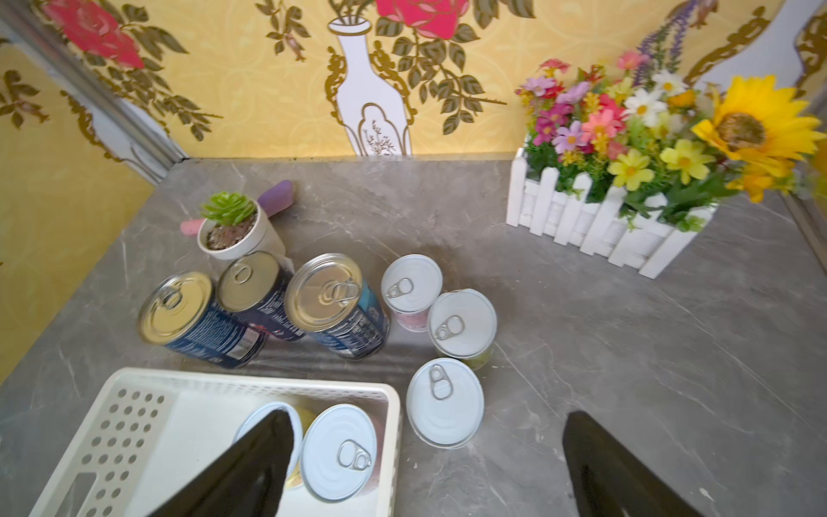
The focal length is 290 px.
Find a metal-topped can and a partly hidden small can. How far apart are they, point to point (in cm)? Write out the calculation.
Metal-topped can: at (254, 281), depth ≈ 33.3 cm
Partly hidden small can: at (411, 281), depth ≈ 35.7 cm
Difference in the image plane ≈ 18.0 cm
Depth difference = 35.7 - 33.3 = 2.4 cm
Distance = √(difference in the image plane² + depth difference²) = √(18.0² + 2.4²) = 18.2 cm
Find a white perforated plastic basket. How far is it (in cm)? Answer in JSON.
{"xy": [162, 421], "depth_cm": 36.6}
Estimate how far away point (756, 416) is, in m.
0.293
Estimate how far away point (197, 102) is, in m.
0.568
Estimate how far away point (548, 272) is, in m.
0.403
